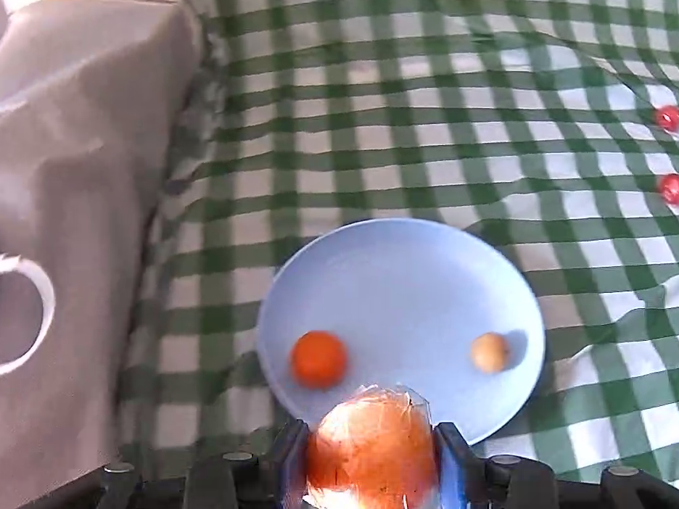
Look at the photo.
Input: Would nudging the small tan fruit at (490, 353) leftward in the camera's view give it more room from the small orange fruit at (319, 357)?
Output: no
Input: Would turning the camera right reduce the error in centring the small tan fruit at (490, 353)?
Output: yes
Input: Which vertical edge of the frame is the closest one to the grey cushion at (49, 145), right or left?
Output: left
